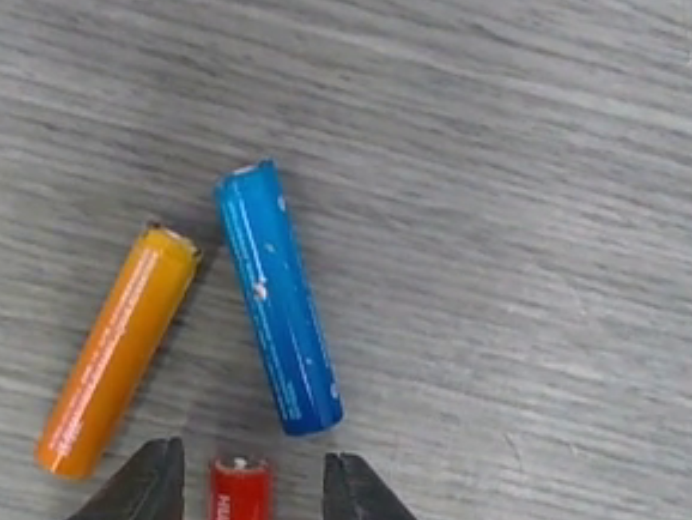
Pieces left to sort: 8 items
Depth estimate for the surface at 70,310, please. -> 5.9 in.
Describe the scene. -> Three cylindrical batteries, one orange, one blue and one red, lie on a grey wood-grain surface. The red one is partly cut off at the bottom edge, between two dark gripper fingers. The right side of the surface is empty.
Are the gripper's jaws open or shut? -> The jaws are open, with a gap between them.
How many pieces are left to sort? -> 8 items
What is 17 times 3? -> It's 51
Is the orange battery at 116,351 in excess of 10 in from the lens? -> No.
From the camera, how far is the blue battery at 278,331? -> 5.7 in.
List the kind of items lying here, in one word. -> Batteries
